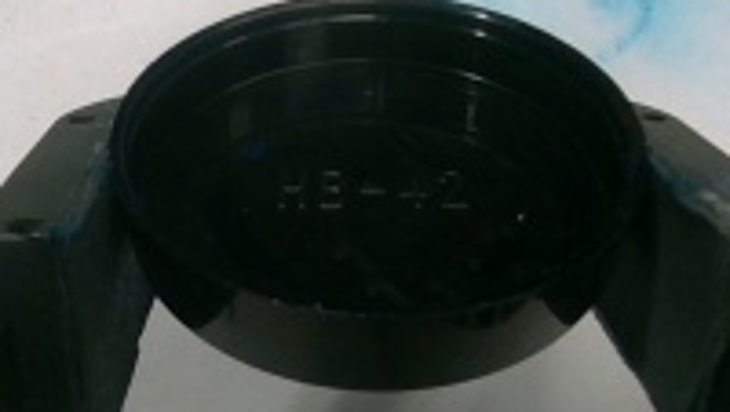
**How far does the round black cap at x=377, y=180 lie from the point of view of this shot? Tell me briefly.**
It's roughly 10.5 centimeters from the lens.

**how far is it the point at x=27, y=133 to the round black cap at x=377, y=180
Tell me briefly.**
Best guess: 8.9 centimeters.

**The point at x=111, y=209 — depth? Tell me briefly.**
Somewhere near 8.7 centimeters.

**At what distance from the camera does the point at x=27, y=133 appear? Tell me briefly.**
About 15.8 centimeters from the camera.

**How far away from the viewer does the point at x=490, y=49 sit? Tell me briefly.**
The depth is 10.7 centimeters.

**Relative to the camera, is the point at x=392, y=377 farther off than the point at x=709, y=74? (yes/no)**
no

